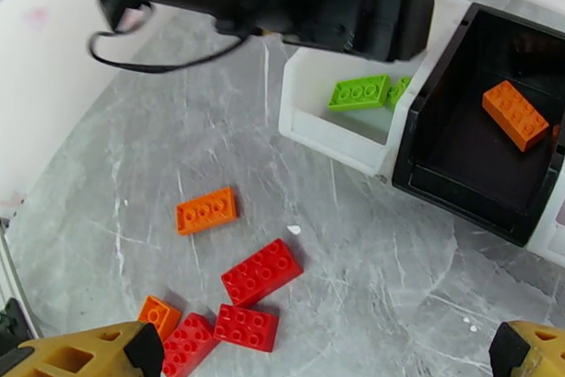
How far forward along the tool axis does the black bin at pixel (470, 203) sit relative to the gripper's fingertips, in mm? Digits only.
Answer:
170
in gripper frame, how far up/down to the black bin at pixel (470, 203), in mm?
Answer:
down 70
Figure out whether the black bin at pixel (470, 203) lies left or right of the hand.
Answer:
right
